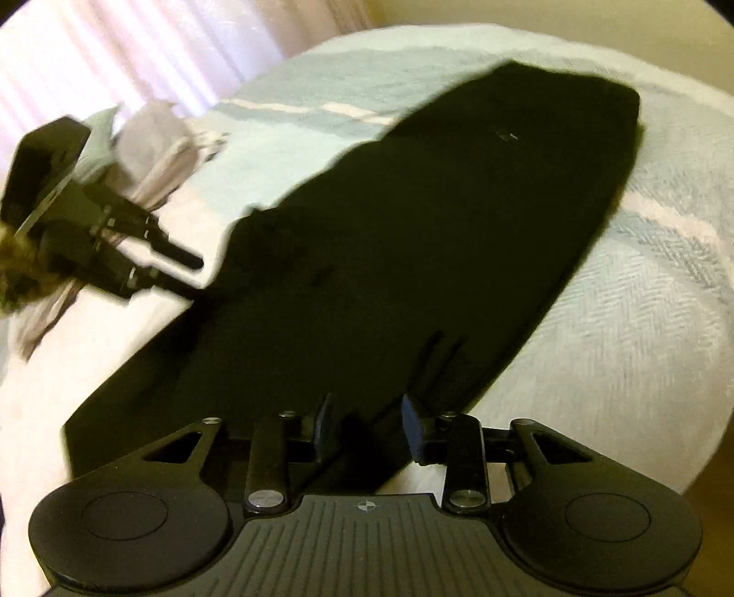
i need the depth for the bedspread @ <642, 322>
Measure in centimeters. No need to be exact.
18 cm
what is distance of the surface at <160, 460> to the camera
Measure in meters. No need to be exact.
0.07 m
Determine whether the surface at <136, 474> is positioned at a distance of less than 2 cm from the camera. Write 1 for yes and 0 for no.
0
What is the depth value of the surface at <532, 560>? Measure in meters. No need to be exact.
0.04 m
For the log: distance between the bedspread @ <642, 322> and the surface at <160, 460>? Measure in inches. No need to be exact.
11 in
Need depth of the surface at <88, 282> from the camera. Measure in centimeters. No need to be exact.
20 cm
